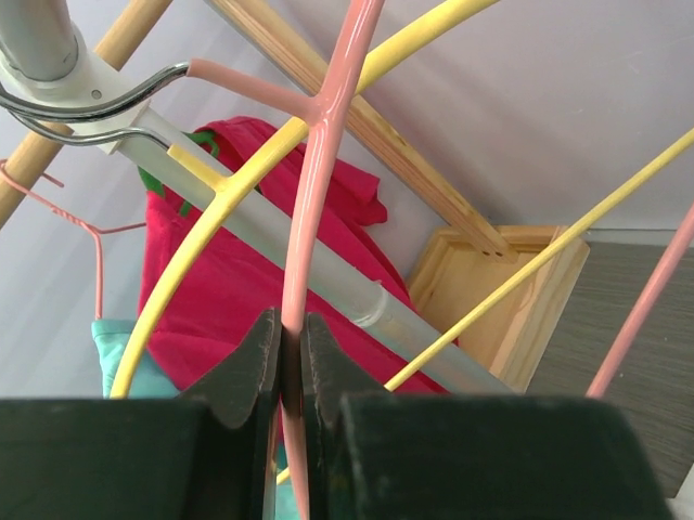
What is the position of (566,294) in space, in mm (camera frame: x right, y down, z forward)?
(264, 42, 595)

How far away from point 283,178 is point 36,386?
1.269 ft

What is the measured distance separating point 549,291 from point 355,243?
23.8cm

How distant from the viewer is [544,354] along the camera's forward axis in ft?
1.890

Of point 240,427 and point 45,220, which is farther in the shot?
point 45,220

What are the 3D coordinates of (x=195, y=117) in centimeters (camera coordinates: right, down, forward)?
(-19.7, -18.5, 59.3)

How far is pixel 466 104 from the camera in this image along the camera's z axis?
0.553 metres

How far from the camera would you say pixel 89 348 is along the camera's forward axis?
0.547 m

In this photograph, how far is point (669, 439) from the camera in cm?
44.2

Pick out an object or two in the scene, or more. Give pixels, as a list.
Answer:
- pink hanger [322,163]

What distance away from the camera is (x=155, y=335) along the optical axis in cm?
32.0

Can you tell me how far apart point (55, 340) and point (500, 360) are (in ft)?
1.727

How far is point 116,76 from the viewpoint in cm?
16.2

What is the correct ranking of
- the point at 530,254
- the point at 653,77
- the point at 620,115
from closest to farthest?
the point at 653,77
the point at 620,115
the point at 530,254

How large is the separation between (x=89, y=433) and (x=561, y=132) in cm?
56.3

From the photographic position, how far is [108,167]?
54.0cm

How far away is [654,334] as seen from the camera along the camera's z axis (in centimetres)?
50.3

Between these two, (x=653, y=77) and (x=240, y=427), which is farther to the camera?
(x=653, y=77)
